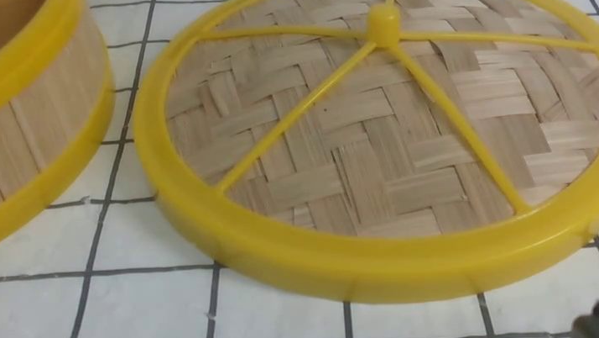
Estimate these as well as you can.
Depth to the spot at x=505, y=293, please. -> 26 centimetres
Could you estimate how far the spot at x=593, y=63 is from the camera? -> 33 centimetres
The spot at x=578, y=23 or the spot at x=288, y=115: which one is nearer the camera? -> The spot at x=288, y=115
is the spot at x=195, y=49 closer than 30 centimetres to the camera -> No
